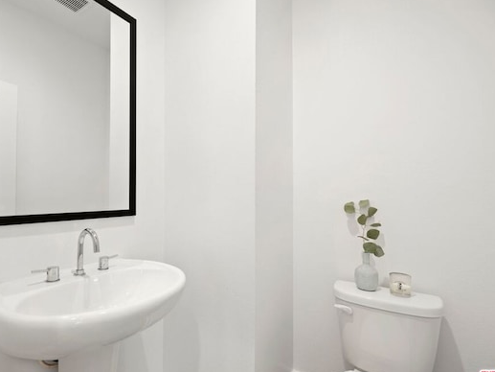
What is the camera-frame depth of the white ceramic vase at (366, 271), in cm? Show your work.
Edges: (365, 252), (367, 291)
Actual span across the view ≈ 18.3 cm
Span in the image = √((367 − 365)² + (291 − 252)²) = 39 px
Focal length ≈ 270 px
Distance = focal length × actual span / span in the image = 270 × 18.3 / 39 = 126.7 cm
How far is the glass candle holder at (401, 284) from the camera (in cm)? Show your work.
Edges: (400, 272), (400, 296)
Actual span across the view ≈ 10.9 cm
Span in the image = 296 − 272 = 24 px
Distance = focal length × actual span / span in the image = 270 × 10.9 / 24 = 122.6 cm
